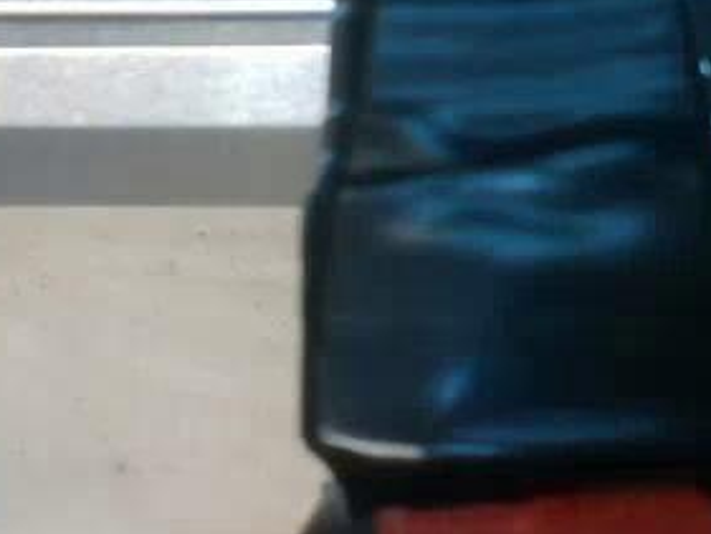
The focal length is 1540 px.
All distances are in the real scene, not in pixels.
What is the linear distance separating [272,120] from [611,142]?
0.12 meters

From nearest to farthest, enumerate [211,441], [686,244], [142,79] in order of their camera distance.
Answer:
[686,244]
[142,79]
[211,441]

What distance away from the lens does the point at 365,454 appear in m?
0.09

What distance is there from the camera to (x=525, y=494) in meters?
0.09

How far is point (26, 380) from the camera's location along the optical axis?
0.26 metres

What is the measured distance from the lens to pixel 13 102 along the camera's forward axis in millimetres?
211

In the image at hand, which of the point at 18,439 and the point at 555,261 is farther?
the point at 18,439

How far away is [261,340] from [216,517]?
2.9cm

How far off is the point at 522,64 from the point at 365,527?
0.03 meters

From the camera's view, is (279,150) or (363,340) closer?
(363,340)

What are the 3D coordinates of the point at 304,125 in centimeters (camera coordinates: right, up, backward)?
(-0.7, 1.9, -20.4)

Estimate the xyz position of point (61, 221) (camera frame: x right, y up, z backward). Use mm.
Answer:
(-48, 8, -264)

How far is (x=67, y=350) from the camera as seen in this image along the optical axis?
261mm

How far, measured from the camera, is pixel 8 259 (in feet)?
0.87

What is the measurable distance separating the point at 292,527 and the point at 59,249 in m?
0.06

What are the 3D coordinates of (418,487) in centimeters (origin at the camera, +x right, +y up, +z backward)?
(0.4, -1.3, -9.0)

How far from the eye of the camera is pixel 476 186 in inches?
3.60

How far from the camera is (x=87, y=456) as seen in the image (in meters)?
0.26

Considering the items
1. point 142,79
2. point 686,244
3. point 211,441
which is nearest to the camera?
point 686,244

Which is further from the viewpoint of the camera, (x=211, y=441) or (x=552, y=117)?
(x=211, y=441)

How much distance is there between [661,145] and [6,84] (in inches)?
5.45

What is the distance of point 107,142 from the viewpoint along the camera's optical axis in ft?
0.70
